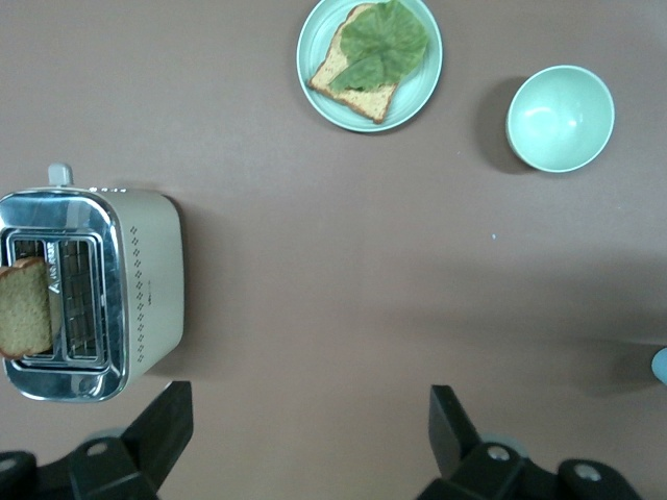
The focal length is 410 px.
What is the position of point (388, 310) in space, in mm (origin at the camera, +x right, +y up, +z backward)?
(79, -87, -621)

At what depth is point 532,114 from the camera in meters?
0.560

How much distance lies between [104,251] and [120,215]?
1.77 inches

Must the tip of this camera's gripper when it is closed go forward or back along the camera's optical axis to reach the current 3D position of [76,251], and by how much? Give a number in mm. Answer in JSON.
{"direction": "forward", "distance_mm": 295}

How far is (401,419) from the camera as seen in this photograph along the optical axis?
64.3 cm

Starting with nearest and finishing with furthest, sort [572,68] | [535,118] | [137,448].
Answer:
[137,448]
[572,68]
[535,118]

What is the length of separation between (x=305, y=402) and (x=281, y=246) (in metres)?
0.255

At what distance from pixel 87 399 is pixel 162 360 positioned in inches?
6.63

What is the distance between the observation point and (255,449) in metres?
0.663

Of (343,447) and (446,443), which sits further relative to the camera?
(343,447)

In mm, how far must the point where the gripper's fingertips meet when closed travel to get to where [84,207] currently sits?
401

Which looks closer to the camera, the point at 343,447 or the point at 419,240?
the point at 419,240

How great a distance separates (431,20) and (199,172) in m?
0.392

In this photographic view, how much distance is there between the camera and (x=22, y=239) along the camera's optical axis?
447 millimetres

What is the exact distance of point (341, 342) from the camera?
2.072 feet

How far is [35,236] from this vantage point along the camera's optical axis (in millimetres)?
445

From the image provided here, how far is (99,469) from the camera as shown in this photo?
0.096 metres

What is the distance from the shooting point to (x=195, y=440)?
0.667 meters

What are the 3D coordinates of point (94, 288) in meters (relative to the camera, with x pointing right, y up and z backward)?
(-0.277, -0.038, -0.458)

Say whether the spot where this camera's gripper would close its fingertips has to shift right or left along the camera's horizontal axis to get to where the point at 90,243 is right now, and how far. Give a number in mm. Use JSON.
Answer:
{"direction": "left", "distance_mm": 264}

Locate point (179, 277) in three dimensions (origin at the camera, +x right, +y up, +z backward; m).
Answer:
(-0.234, -0.034, -0.601)

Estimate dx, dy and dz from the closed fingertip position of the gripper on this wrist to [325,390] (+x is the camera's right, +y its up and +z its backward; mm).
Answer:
(-7, -154, -479)

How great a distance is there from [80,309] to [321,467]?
44.0 cm

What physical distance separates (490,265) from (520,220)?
7.9 centimetres

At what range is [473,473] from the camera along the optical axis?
96 mm

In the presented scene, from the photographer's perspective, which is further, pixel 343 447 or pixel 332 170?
pixel 343 447

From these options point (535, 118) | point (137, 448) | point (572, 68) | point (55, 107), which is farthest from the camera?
point (55, 107)
